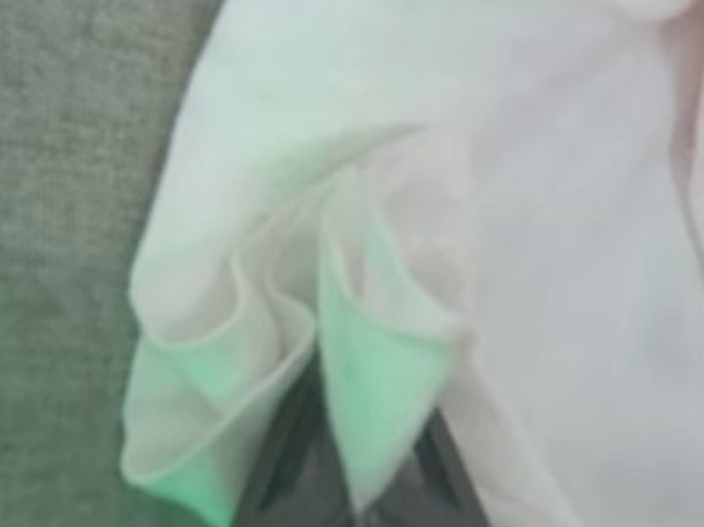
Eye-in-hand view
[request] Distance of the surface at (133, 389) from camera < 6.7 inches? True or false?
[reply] True
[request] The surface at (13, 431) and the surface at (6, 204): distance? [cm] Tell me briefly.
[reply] Going straight from the surface at (13, 431) to the surface at (6, 204) covers 2.1 centimeters.
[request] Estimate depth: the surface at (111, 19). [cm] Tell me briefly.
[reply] The surface at (111, 19) is at a depth of 9.0 centimeters.
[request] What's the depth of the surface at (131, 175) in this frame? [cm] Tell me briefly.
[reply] In camera coordinates, the surface at (131, 175) has a depth of 8.9 centimeters.
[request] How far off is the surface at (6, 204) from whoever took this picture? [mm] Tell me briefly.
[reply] Seen from the camera, the surface at (6, 204) lies at a depth of 86 millimeters.
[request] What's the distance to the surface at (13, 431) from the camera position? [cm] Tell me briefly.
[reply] In this image, the depth of the surface at (13, 431) is roughly 8.5 centimeters.
